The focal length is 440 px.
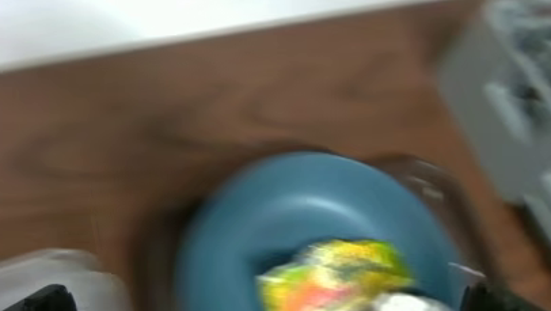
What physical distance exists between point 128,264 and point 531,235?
1.188ft

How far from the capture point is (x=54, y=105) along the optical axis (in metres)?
0.39

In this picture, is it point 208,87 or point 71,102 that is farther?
point 208,87

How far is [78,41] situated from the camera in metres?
0.41

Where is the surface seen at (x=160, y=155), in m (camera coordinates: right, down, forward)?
(-0.101, 0.000, 0.385)

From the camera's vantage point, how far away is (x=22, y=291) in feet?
1.02

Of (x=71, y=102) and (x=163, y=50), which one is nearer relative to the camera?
(x=71, y=102)

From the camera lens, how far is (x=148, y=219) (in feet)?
1.17

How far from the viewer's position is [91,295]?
0.32m

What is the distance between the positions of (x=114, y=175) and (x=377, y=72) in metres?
0.29

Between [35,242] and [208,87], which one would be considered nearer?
[35,242]

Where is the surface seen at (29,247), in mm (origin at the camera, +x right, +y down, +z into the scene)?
(-187, 70, 329)

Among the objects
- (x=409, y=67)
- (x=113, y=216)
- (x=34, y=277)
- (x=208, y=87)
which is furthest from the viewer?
(x=409, y=67)

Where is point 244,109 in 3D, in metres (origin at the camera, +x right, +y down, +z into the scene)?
(-0.030, -0.044, 0.423)

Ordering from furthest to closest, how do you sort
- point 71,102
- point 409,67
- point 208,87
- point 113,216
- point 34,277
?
point 409,67
point 208,87
point 71,102
point 113,216
point 34,277

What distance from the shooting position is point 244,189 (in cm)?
34.5

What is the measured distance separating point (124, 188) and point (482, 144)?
337mm

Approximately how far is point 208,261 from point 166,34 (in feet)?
0.77

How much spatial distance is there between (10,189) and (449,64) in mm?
424

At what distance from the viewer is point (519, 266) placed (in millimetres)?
399

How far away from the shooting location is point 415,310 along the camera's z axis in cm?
31.5

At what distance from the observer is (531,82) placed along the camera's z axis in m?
0.37

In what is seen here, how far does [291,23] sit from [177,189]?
0.763ft
